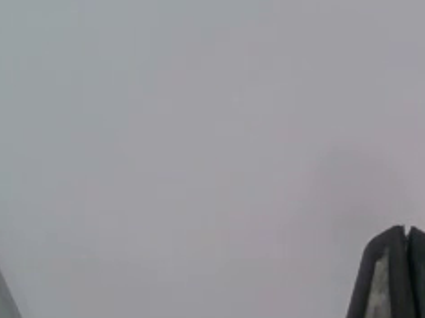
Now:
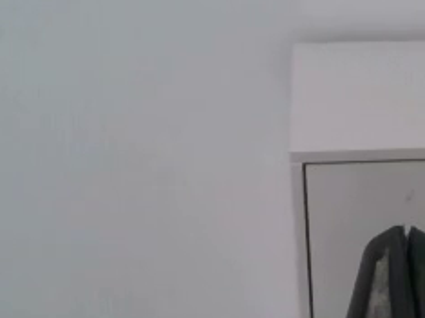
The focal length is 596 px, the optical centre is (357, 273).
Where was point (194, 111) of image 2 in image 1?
[362, 143]
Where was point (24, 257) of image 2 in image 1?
[152, 299]
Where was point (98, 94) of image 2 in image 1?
[260, 126]
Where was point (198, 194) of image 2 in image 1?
[351, 231]
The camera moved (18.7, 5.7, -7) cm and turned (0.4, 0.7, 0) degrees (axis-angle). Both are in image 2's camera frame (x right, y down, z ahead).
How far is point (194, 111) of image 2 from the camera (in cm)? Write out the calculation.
In image 1: (362, 143)
Lens distortion: small
Without the rotation = (362, 143) rotated by (-0.4, -0.7, 0) degrees = (355, 147)
Disparity in x = 355 − 194 = 161 px
Pixels from centre = 355 − 357 = -2 px
Depth = (focal length × move right − pixels from centre × move ahead) ÷ disparity = (596 × 18.7 − (-2) × (-7)) ÷ 161 = (11145.2 − 14) ÷ 161 = 11131.2 ÷ 161 = 69.1 cm
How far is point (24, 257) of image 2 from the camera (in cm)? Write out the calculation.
In image 1: (152, 299)
Lens distortion: small
Without the rotation = (152, 299) rotated by (-0.4, -0.7, 0) degrees = (144, 303)
Disparity in x = 144 − 24 = 120 px
Pixels from centre = 144 − 357 = -213 px
Depth = (focal length × move right − pixels from centre × move ahead) ÷ disparity = (596 × 18.7 − (-213) × (-7)) ÷ 120 = (11145.2 − 1491) ÷ 120 = 9654.2 ÷ 120 = 80.5 cm
